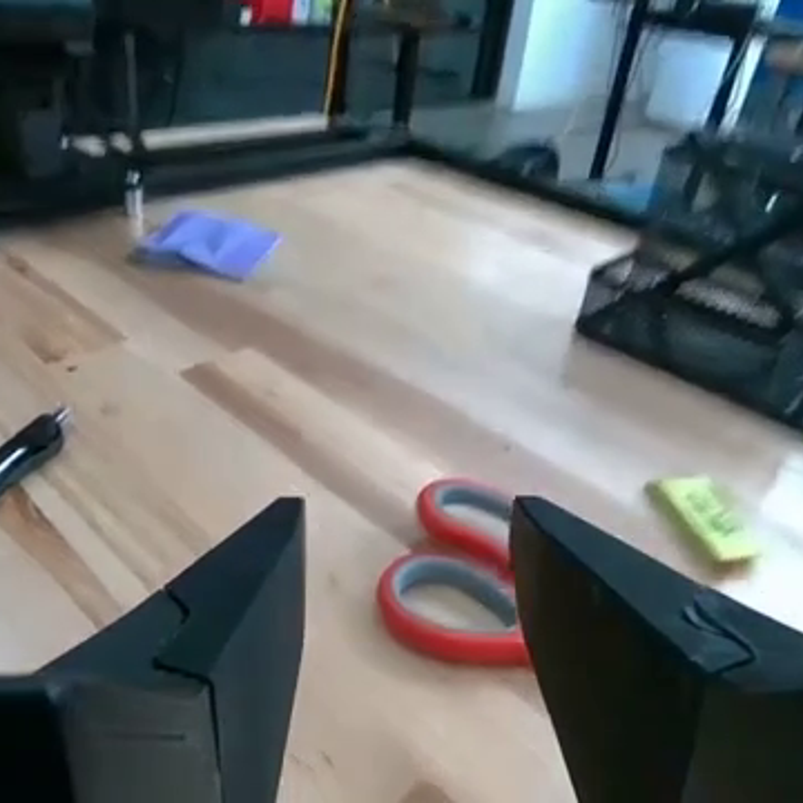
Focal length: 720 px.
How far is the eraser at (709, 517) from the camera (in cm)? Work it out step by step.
Physical size ≈ 4.2 cm
Edge pixels: (671, 479), (750, 558)
Size in the image = √((750 − 671)² + (558 − 479)²) = 112 px
Depth = focal length × physical size ÷ size in the image = 720 × 4.2 ÷ 112 = 27.0 cm
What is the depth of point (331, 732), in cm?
19.0
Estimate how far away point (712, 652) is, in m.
0.062
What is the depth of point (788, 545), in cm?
27.1
